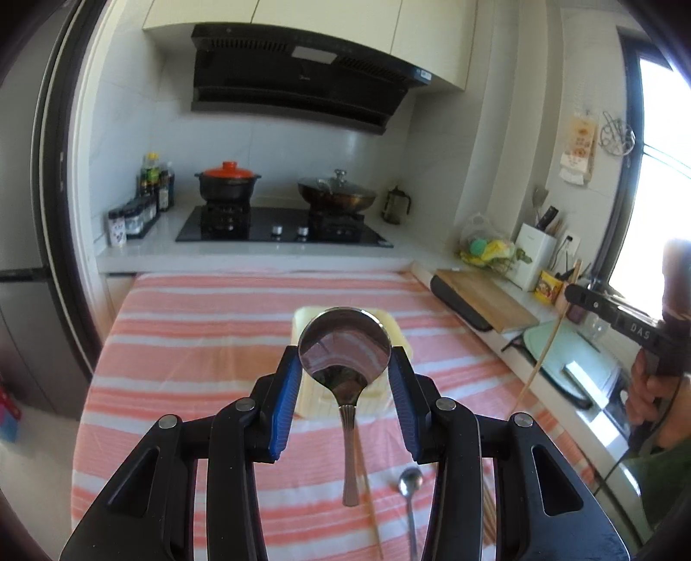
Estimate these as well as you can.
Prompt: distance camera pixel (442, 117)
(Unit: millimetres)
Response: Approximately 976 mm.

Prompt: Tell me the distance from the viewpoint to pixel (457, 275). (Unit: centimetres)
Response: Approximately 79.9 cm.

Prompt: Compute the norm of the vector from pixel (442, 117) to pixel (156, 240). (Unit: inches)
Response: Approximately 48.7 in.

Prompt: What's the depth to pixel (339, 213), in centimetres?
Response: Approximately 97.7 cm.

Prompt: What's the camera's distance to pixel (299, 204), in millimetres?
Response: Approximately 1236 mm.

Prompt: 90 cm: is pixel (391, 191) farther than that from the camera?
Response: Yes.

